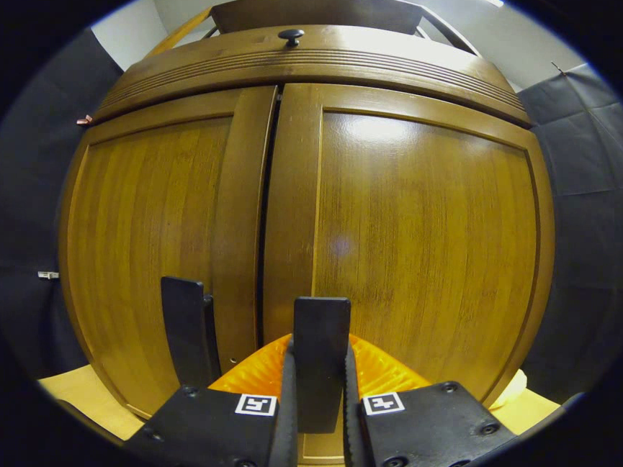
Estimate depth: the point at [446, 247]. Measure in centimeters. 13.6
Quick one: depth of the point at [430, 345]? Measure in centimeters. 13.4
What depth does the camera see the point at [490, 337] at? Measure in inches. 5.2
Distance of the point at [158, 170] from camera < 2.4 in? No
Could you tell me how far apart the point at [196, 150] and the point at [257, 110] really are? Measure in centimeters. 5.8
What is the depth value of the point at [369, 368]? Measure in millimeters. 88
